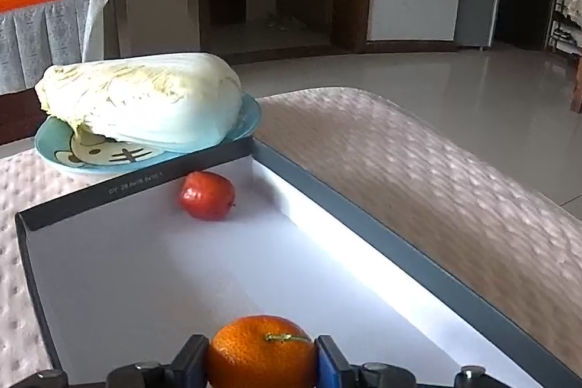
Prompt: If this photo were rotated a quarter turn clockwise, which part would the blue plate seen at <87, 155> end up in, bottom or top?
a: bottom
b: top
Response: b

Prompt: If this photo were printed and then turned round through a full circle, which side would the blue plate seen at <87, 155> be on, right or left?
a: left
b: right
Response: a

